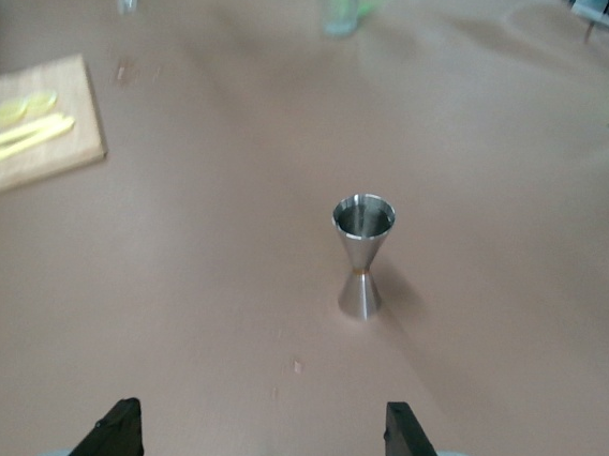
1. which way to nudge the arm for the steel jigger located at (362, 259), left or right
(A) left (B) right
(B)
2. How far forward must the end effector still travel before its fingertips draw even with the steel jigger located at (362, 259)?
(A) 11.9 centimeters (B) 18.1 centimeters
(B)
